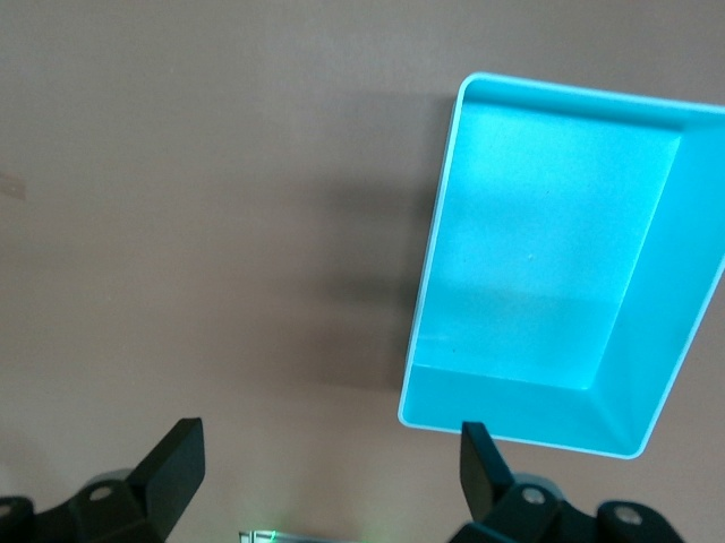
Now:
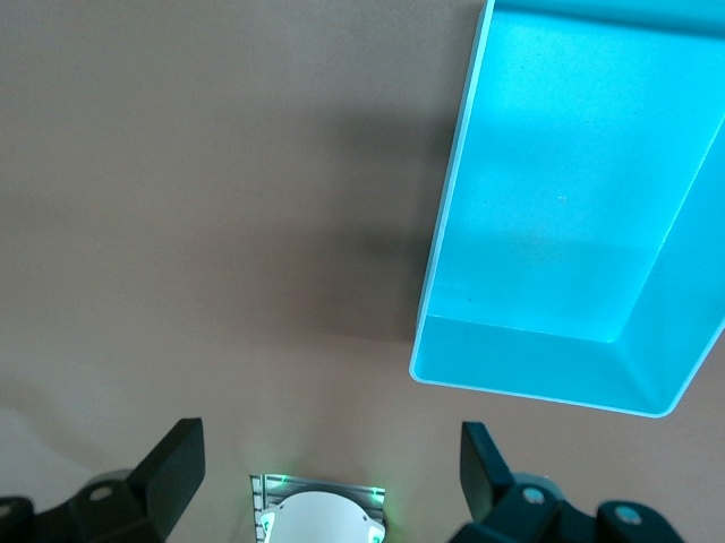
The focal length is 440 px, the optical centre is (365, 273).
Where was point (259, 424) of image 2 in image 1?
[252, 477]
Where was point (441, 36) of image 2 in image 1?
[421, 122]
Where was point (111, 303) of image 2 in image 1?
[114, 355]
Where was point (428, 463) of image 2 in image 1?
[418, 516]
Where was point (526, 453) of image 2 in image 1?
hidden
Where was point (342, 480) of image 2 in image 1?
[333, 536]
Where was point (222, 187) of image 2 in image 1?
[228, 247]
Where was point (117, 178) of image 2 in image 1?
[131, 238]
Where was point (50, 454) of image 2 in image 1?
hidden
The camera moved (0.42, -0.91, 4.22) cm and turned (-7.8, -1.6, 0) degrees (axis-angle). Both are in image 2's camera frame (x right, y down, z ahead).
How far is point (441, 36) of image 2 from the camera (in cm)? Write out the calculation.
In image 1: (421, 122)
Lens distortion: small
With the camera's turn undone = (421, 122) rotated by (7.8, 1.6, 0) degrees = (437, 51)
Shift in y = 51 − 36 = 15 px
Pixels from centre = 51 − 273 = -222 px
Depth = (focal length × move down − pixels from centre × move ahead) ÷ shift = (440 × (-0.91) − (-222) × 4.22) ÷ 15 = (-400.4 − (-936.84)) ÷ 15 = 536.44 ÷ 15 = 35.8 cm
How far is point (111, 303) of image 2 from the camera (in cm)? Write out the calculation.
In image 1: (114, 355)
Lens distortion: small
With the camera's turn undone = (114, 355) rotated by (7.8, 1.6, 0) degrees = (134, 293)
Shift in x = 134 − 111 = 23 px
Pixels from centre = 134 − 365 = -231 px
Depth = (focal length × move right − pixels from centre × move ahead) ÷ shift = (440 × 0.42 − (-231) × 4.22) ÷ 23 = (184.8 − (-974.82)) ÷ 23 = 1159.62 ÷ 23 = 50.4 cm
